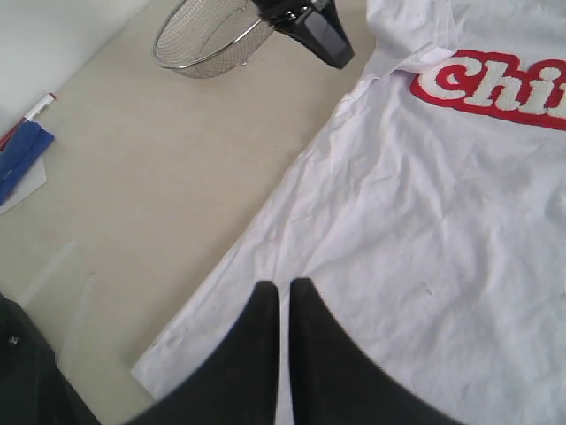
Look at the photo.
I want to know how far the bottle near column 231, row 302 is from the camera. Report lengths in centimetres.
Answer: not in the image
Locate the basket and estimate the distance from the camera (centimetres).
Answer: column 207, row 40, 76.4 centimetres
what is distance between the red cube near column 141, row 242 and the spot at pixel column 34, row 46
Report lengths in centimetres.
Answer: not in frame
